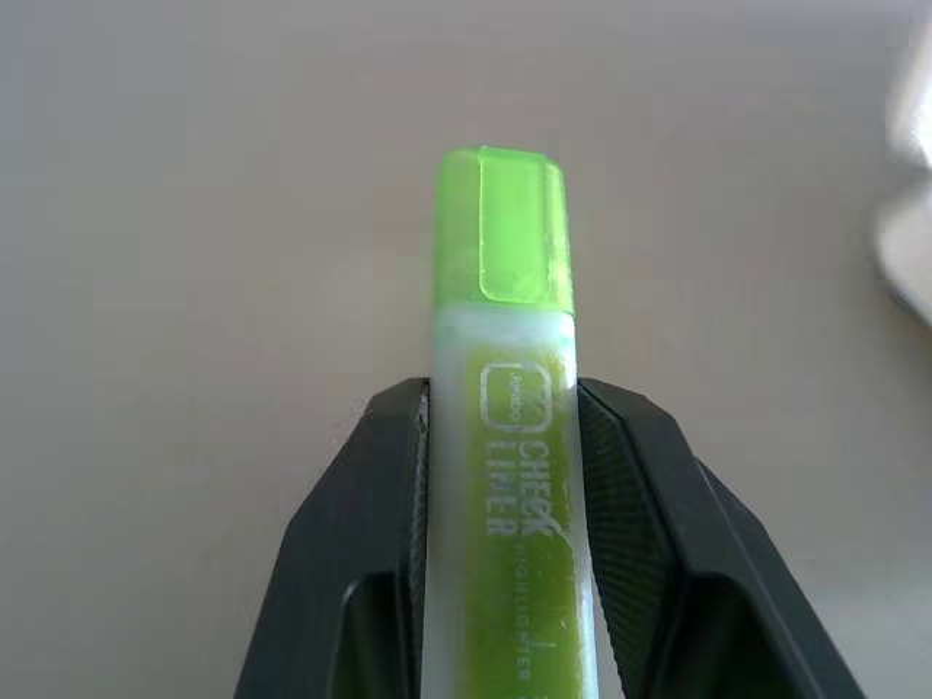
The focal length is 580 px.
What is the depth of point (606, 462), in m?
0.076
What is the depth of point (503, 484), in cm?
8.1
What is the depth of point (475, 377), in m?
0.086
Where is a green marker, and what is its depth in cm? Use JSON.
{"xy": [510, 634], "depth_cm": 7.6}
